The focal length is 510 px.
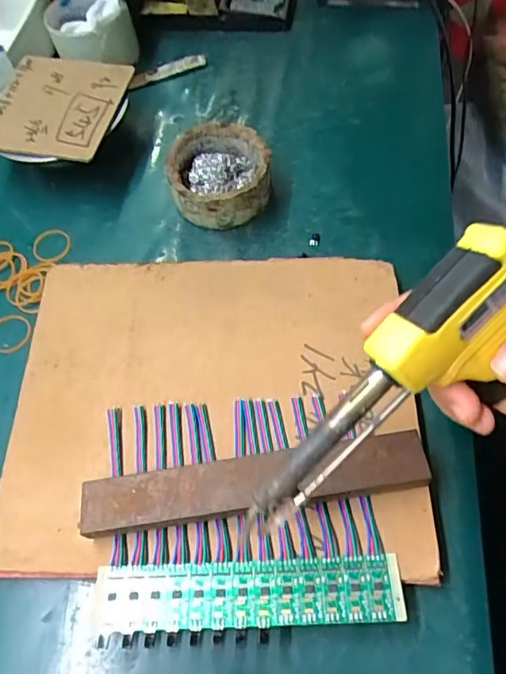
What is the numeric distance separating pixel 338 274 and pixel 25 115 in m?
0.317

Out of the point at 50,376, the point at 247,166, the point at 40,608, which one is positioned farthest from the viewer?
the point at 247,166

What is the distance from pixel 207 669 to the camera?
0.913 ft

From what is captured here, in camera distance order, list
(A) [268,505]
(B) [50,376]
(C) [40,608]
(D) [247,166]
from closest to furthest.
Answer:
(A) [268,505] → (C) [40,608] → (B) [50,376] → (D) [247,166]

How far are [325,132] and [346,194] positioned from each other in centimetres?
7.9

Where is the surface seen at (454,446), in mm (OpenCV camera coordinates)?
(123, 66, 313)

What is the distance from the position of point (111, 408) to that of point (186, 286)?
105 millimetres

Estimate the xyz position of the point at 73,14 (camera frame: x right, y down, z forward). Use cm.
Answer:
(-20.0, -35.9, 57.2)

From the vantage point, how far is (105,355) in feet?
1.182

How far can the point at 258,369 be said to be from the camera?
34.4 centimetres

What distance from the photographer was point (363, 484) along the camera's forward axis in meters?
0.284

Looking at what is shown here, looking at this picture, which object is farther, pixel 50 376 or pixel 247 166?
pixel 247 166

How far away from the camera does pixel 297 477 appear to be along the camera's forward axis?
23.8 centimetres

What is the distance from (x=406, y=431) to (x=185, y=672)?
180mm

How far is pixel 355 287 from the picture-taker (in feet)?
1.197

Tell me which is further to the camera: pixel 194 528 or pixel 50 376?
pixel 50 376

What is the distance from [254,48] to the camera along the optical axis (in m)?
0.560

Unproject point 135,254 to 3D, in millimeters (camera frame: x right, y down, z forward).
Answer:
(-101, -70, 440)

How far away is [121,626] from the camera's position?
0.272 meters

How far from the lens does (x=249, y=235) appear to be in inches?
16.54

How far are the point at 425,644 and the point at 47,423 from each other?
25.9cm

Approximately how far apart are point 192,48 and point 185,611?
60.1cm

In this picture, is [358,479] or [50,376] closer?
[358,479]
